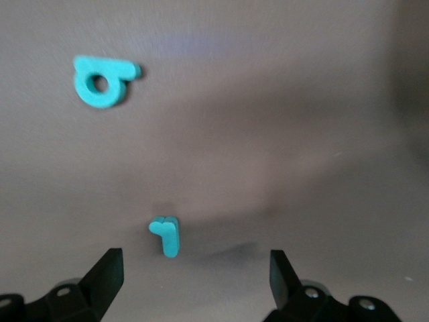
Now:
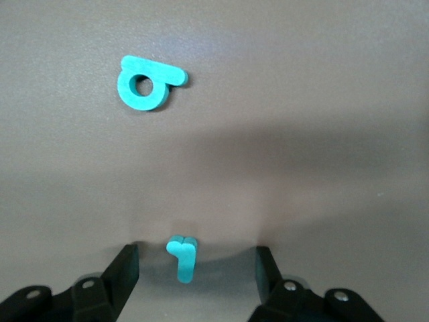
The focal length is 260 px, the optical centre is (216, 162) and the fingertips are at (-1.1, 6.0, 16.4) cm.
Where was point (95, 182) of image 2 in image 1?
[76, 178]
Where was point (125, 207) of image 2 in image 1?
[106, 198]
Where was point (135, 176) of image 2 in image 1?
[110, 168]
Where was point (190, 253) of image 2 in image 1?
[172, 231]
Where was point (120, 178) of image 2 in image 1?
[98, 172]
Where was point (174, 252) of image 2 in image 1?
[157, 231]
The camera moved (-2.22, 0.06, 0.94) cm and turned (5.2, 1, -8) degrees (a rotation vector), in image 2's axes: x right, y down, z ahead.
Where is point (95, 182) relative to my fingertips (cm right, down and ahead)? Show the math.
Match in image 1: (76, 178)
Lens distortion: small
With the camera's turn undone = (76, 178) rotated by (-5.2, -1, 8) degrees = (67, 182)
Parallax in x = 67 − 95 = -28 px
Pixels from centre = 67 − 216 = -149 px
Depth = (focal length × move right − pixels from centre × move ahead) ÷ parallax = (260 × (-2.22) − (-149) × 0.94) ÷ (-28) = (-577.2 − (-140.06)) ÷ (-28) = -437.14 ÷ (-28) = 15.6 cm
Right of the camera = (x − centre x) × depth ÷ focal length = (95 − 216) × 15.6 ÷ 260 = -7.3 cm
Down from the camera = (y − centre y) × depth ÷ focal length = (182 − 162) × 15.6 ÷ 260 = 1.2 cm
From the fingertips = (right, down, depth) − fingertips = (-7.3, 1.2, 15.6) − (-1.1, 6.0, 16.4) = (-6.2, -4.8, -0.8) cm
If I closed now, would that point be between the fingertips? no
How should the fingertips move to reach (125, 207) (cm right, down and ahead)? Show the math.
Match in image 1: (106, 198)
Lens distortion: small
With the camera's turn undone = (106, 198) rotated by (-5.2, -1, 8) degrees = (93, 206)
Parallax in x = 93 − 125 = -32 px
Pixels from centre = 93 − 216 = -123 px
Depth = (focal length × move right − pixels from centre × move ahead) ÷ parallax = (260 × (-2.22) − (-123) × 0.94) ÷ (-32) = (-577.2 − (-115.62)) ÷ (-32) = -461.58 ÷ (-32) = 14.4 cm
Right of the camera = (x − centre x) × depth ÷ focal length = (125 − 216) × 14.4 ÷ 260 = -5.0 cm
Down from the camera = (y − centre y) × depth ÷ focal length = (207 − 162) × 14.4 ÷ 260 = 2.5 cm
From the fingertips = (right, down, depth) − fingertips = (-5.0, 2.5, 14.4) − (-1.1, 6.0, 16.4) = (-3.9, -3.5, -2.0) cm
If I closed now, would that point be between the fingertips? no
